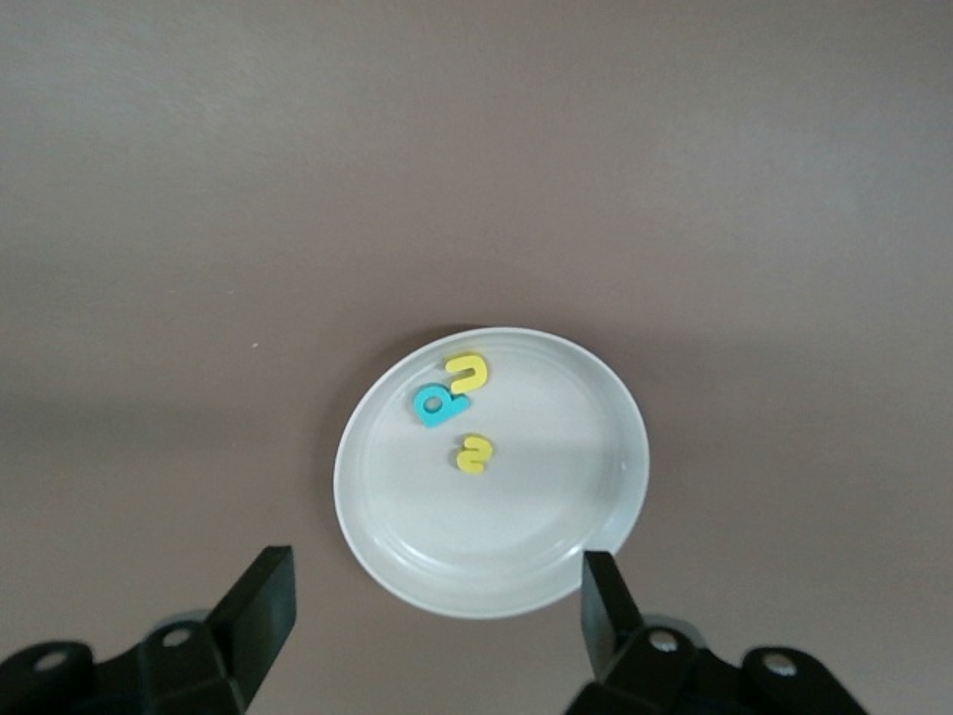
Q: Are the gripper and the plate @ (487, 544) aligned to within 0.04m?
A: No.
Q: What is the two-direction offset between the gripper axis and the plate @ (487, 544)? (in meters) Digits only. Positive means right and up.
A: (0.018, -0.092)
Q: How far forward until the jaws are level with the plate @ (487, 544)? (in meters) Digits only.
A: 0.220
